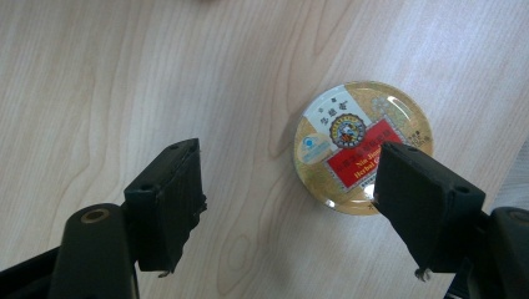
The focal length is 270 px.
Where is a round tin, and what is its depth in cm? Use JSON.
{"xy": [362, 115], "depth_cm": 13.8}
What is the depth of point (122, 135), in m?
0.181
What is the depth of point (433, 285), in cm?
16.1
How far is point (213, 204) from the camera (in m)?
0.176
